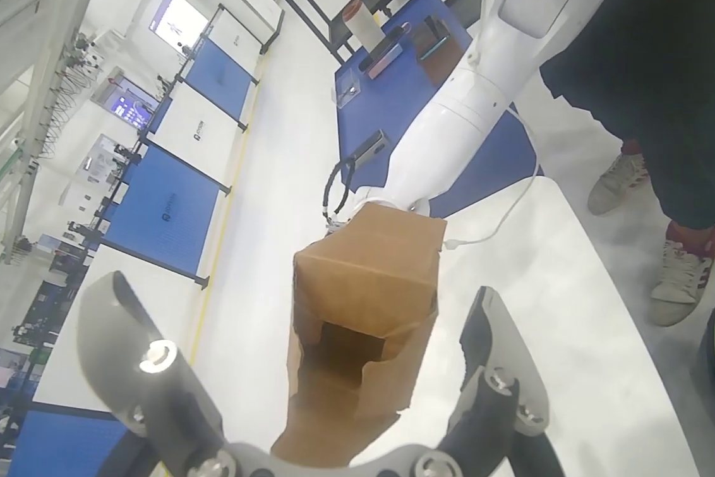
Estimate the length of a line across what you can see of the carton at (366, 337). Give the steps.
True size ≈ 7.7 cm
Endpoints: (292, 329), (427, 344)
Apparent size = √((427 − 292)² + (344 − 329)²) = 136 px
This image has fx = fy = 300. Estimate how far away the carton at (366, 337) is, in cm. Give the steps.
Depth = focal length × true size ÷ apparent size = 300 × 7.7 ÷ 136 = 17.0 cm
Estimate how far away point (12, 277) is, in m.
3.744
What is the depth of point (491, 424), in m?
0.070
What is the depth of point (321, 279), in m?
0.169
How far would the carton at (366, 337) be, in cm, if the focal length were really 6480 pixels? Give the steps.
Depth = focal length × true size ÷ apparent size = 6480 × 7.7 ÷ 136 = 366.9 cm
